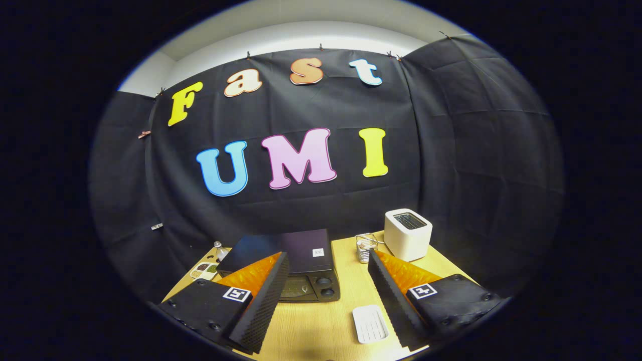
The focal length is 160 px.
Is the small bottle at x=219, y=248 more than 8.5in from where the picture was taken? yes
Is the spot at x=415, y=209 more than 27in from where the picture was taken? yes
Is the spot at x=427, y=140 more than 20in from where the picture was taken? yes
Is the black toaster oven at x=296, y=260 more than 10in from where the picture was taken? yes
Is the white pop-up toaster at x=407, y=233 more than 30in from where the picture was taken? no
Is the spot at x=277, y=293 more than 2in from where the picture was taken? yes
